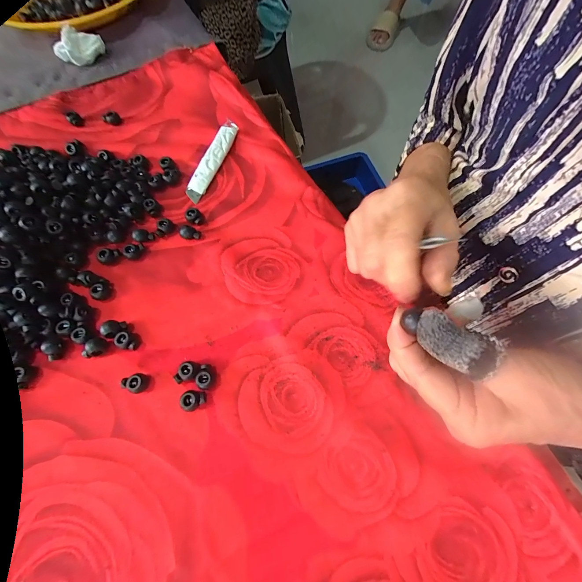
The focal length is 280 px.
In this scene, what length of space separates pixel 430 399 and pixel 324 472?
98mm

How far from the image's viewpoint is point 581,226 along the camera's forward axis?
0.524ft

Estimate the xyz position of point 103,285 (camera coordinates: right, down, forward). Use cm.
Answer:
(-16.8, -0.5, 24.9)

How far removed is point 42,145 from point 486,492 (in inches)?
20.87

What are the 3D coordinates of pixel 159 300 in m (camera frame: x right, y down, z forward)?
(-0.119, 0.009, 0.251)

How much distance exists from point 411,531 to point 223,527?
5.00 inches

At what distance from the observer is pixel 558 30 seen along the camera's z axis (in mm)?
159

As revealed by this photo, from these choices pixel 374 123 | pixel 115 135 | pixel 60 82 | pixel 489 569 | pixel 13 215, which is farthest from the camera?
pixel 374 123

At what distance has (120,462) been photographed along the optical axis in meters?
0.207

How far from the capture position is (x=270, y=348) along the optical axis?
0.785ft

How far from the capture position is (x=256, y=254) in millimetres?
266

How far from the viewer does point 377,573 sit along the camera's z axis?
0.180m

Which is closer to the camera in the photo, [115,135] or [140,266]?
[140,266]

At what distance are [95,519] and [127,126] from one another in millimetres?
395

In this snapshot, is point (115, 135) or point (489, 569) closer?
point (489, 569)

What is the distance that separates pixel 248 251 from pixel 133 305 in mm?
114

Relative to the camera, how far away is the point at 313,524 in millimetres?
191

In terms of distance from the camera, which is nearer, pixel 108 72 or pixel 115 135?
pixel 115 135

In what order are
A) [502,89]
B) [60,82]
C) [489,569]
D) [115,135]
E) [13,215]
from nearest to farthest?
[489,569], [502,89], [13,215], [115,135], [60,82]

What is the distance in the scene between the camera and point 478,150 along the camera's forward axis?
232 millimetres

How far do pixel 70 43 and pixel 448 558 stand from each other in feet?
2.170

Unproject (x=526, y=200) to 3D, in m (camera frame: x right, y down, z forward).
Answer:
(0.158, -0.061, 0.186)

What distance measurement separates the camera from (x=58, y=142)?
315 millimetres
